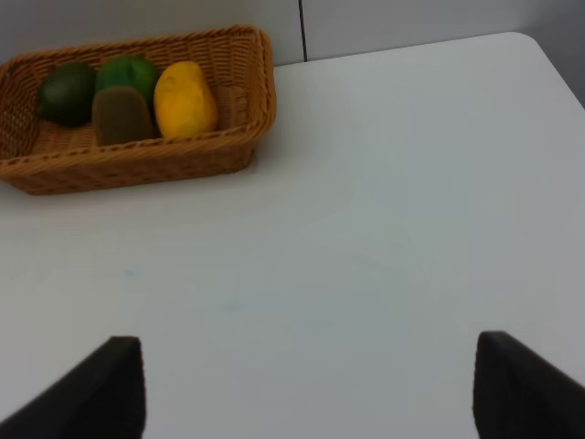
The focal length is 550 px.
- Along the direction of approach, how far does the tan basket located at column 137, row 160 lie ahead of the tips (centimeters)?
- about 35.5 cm
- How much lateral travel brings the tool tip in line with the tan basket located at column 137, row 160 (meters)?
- left: 0.133 m
